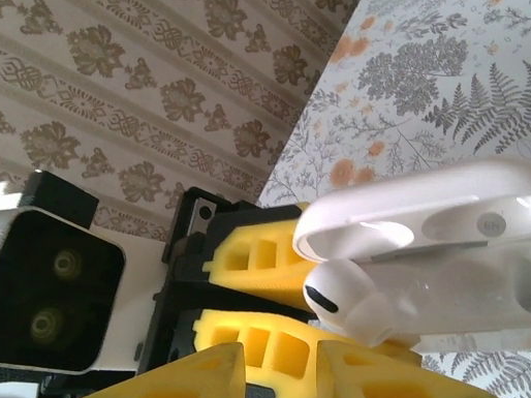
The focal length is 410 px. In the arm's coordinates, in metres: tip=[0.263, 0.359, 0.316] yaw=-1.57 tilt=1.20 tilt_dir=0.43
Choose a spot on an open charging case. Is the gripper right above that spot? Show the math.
Open charging case: pixel (480, 268)
Spot straight below the gripper: right of the picture
Gap right in the picture: about 0.041 m, after correcting for the viewing angle (in raw pixels, the point is left of the landing spot)
Gap up in the picture: about 0.017 m
Picture right, in the arm's axes = (cos(yaw), sin(yaw)) = (cos(-1.57), sin(-1.57)) = (0.001, -1.000)
Picture up, in the arm's axes = (-sin(yaw), cos(yaw)) = (1.000, 0.001)
Move = gap right * picture right + gap up * picture up = 0.041 * (0.001, -1.000) + 0.017 * (1.000, 0.001) = (0.017, -0.041) m
Target = tip + move = (0.263, 0.359) + (0.017, -0.041) = (0.280, 0.318) m
Length of the move = sqrt(0.017^2 + (-0.041)^2) = 0.044 m
Lined up (within 0.02 m)? 0.044 >= 0.02, so no
